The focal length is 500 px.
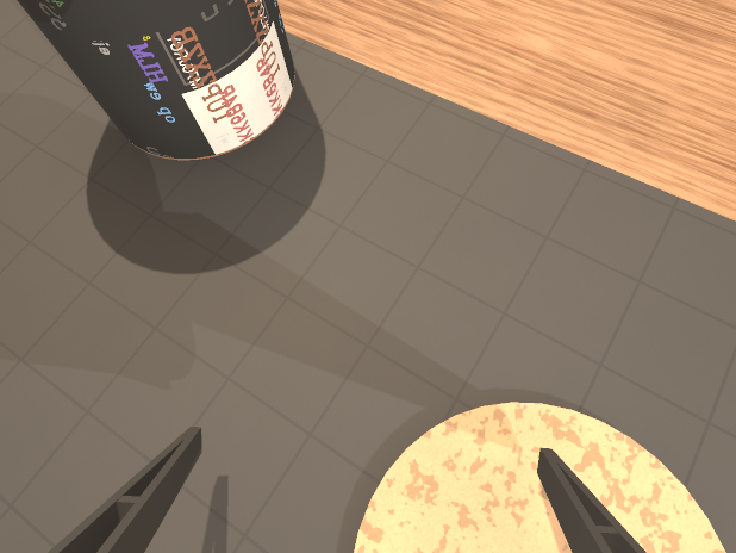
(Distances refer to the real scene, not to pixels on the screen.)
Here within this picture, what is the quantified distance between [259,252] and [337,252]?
0.03m

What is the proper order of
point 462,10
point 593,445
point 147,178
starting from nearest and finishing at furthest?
point 593,445 < point 147,178 < point 462,10

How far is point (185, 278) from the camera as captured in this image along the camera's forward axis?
17.0 centimetres

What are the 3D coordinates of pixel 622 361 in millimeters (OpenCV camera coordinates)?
(76, 25, 148)

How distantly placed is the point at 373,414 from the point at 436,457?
0.02 meters

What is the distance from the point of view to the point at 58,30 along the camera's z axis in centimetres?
13.7

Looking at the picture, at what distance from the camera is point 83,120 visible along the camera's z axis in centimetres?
20.2

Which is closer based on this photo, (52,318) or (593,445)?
(593,445)

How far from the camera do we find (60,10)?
129 millimetres

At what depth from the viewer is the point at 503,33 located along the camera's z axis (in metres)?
0.21

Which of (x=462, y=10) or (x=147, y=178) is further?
(x=462, y=10)

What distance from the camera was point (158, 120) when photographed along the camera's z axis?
16.6 centimetres

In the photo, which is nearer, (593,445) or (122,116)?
(593,445)

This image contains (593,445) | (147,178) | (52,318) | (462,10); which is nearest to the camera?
(593,445)

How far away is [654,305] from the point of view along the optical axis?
0.506ft

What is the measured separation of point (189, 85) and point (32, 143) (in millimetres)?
91

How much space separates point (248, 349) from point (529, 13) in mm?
178

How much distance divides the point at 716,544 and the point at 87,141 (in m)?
0.24

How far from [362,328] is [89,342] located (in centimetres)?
8.9

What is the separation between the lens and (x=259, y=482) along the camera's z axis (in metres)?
0.14

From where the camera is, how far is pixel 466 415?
0.464 ft

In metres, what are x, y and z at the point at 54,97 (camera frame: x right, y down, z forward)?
(-0.131, -0.075, 0.208)

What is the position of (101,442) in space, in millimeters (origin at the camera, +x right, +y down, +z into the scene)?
(-80, 50, 150)
